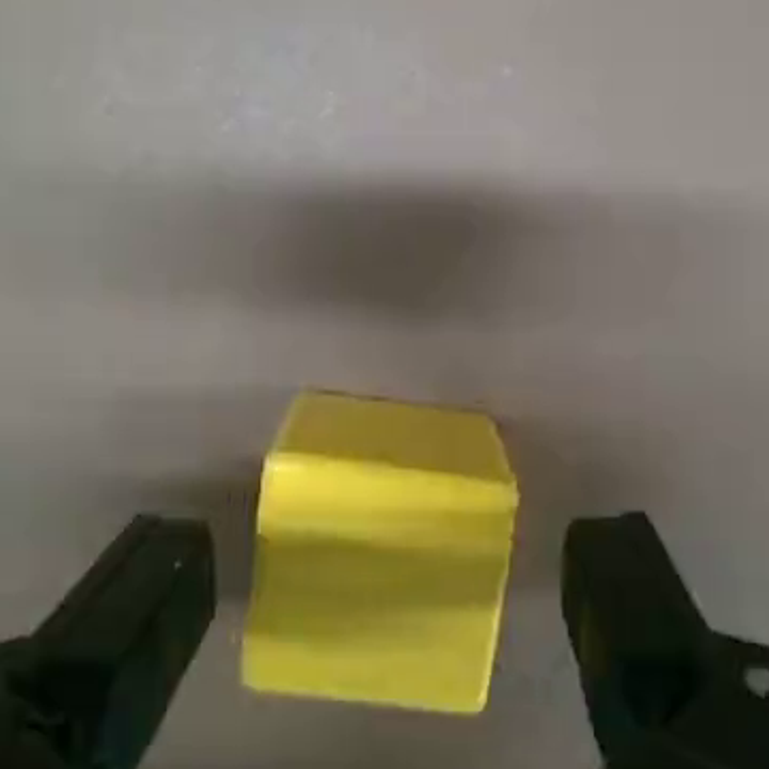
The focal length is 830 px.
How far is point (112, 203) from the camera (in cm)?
19.4
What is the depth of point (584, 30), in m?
0.196
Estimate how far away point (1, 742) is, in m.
0.083
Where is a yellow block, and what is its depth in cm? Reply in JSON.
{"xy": [385, 505], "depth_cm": 15.7}
